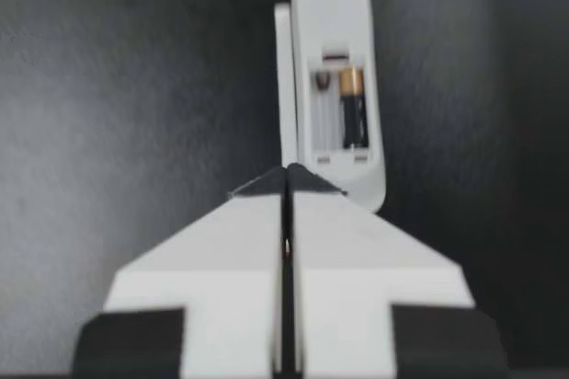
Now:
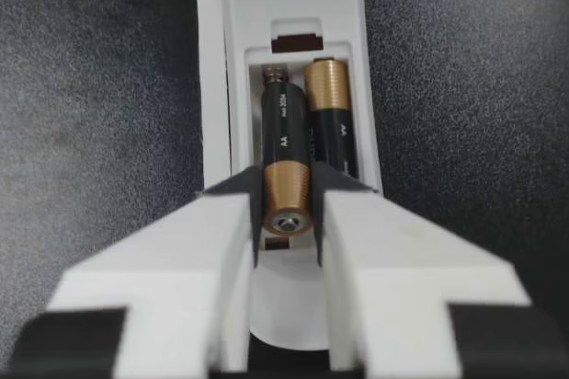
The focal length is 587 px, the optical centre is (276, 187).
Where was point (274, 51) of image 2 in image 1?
[322, 58]
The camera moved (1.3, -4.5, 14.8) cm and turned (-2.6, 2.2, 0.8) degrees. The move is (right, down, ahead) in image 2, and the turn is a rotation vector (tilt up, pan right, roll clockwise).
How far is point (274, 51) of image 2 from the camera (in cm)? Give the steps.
In image 1: (322, 58)
Lens distortion: small
Corrected for the turn = (322, 58) rotated by (2.6, -2.2, -0.8) degrees = (298, 30)
Parallax in x = 298 - 274 = 24 px
Pixels from centre = 298 - 276 = 22 px
Depth = (focal length * move right - pixels from centre * move ahead) / parallax = (587 * 1.3 - 22 * 14.8) / 24 = (763.1 - 325.6) / 24 = 437.5 / 24 = 18.2 cm
